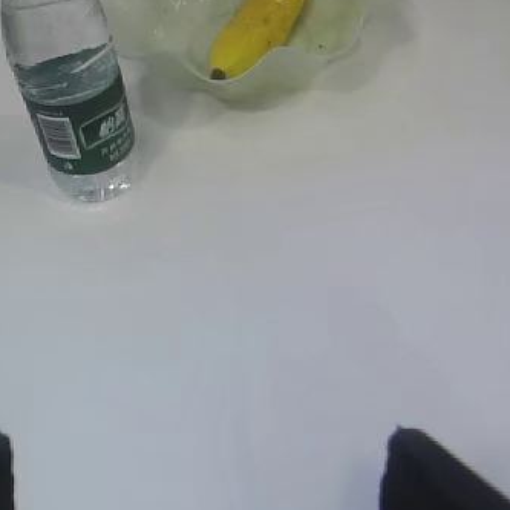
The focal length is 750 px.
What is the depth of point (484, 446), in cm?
35.0
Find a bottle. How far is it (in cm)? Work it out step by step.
Position in the image: (52, 19)
Endpoints: (17, 81), (115, 54)
Apparent span = sqrt((115 - 17)**2 + (81 - 54)**2) = 102 px
Physical span ~ 5.5 cm
Distance = focal length * physical span / apparent span = 750 * 5.5 / 102 = 40.4 cm
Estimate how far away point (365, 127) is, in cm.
49.7
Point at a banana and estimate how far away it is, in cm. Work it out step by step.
Position in the image: (264, 20)
Endpoints: (246, 1), (293, 26)
Apparent span = sqrt((293 - 246)**2 + (26 - 1)**2) = 53 px
Physical span ~ 3.8 cm
Distance = focal length * physical span / apparent span = 750 * 3.8 / 53 = 53.8 cm
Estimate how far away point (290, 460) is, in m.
0.356
